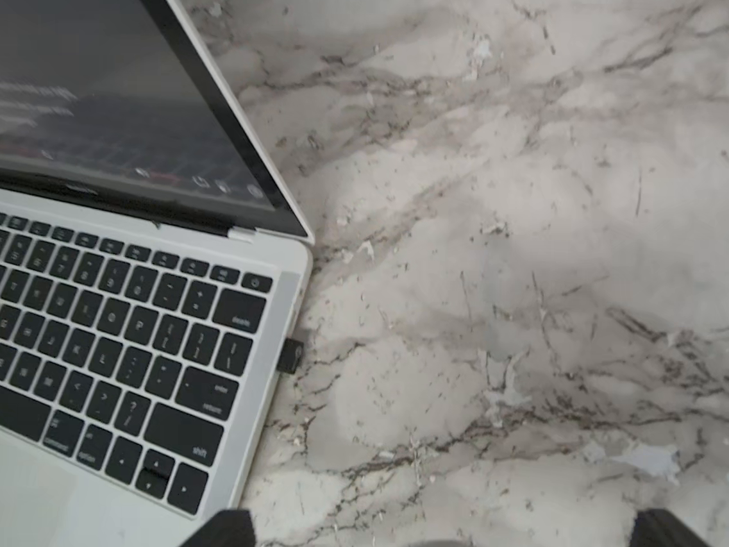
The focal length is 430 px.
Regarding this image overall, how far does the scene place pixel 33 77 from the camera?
0.633ft

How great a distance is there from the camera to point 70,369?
0.788ft

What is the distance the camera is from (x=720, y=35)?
0.563ft

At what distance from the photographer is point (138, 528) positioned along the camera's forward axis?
19.9cm

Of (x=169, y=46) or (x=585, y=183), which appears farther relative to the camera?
(x=585, y=183)

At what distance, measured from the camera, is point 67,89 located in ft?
0.623

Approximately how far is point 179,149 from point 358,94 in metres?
0.093

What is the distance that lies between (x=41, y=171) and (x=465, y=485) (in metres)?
0.271

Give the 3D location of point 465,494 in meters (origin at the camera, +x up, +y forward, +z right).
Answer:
(-0.080, 0.159, 0.040)

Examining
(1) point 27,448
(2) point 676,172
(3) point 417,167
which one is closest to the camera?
(2) point 676,172

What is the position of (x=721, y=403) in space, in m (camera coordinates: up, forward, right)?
(-0.043, 0.135, 0.128)

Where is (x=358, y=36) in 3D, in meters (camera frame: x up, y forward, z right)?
(0.122, 0.246, -0.001)

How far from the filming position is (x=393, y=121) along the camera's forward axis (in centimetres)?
22.1

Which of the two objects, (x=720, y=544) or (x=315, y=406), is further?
(x=315, y=406)

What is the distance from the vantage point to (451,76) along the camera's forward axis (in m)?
0.217

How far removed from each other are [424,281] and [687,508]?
126 mm

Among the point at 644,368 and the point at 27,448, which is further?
the point at 27,448

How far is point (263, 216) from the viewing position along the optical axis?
0.206 m

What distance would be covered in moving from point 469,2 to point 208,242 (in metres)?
0.177

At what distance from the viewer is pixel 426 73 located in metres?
0.223

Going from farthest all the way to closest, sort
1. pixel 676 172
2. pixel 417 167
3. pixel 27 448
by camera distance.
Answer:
pixel 27 448
pixel 417 167
pixel 676 172

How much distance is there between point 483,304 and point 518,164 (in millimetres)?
63

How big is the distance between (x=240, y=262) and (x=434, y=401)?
112mm
